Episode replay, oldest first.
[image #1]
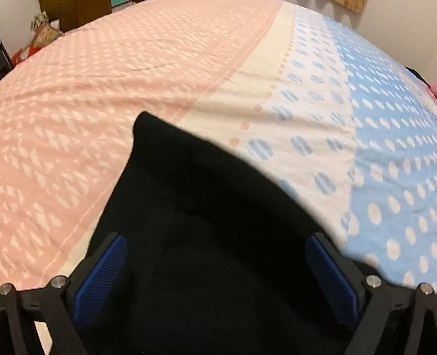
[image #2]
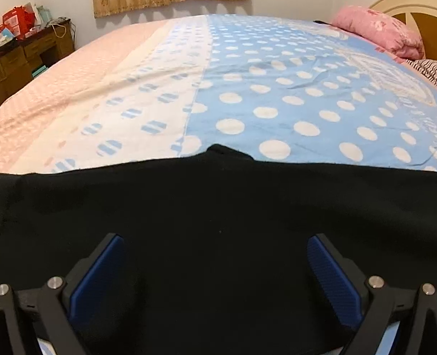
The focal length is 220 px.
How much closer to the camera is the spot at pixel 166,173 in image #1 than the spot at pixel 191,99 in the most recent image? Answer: 0.108 m.
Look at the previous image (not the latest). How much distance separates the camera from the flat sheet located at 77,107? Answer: 0.210 m.
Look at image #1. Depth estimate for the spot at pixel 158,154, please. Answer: 0.176 m.
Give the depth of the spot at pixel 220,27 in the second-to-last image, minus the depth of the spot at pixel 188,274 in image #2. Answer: 0.299 m.
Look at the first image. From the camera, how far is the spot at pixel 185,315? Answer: 0.131 m.
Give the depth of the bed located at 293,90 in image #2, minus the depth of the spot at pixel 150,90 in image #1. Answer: 0.058 m.
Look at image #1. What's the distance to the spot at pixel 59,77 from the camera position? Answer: 0.228 m.
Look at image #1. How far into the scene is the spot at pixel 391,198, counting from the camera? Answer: 0.249 m.
